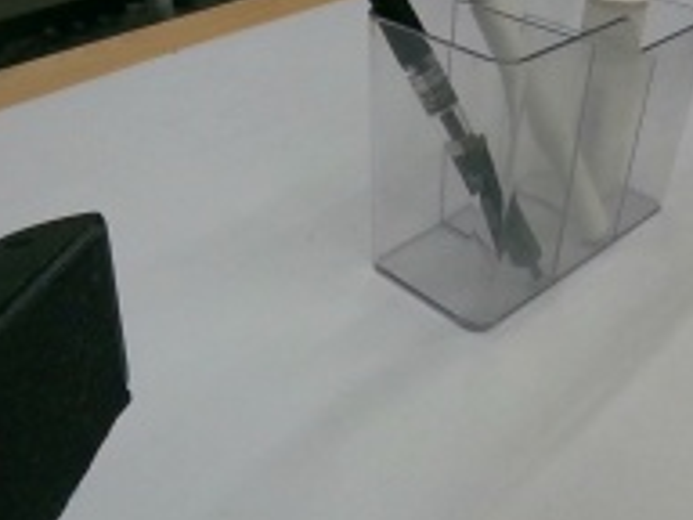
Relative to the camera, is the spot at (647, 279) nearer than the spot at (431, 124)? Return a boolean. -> False
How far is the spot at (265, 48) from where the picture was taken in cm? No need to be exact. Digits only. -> 50
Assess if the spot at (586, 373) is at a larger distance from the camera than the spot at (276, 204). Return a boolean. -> False
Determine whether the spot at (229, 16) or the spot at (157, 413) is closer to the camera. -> spot at (157, 413)
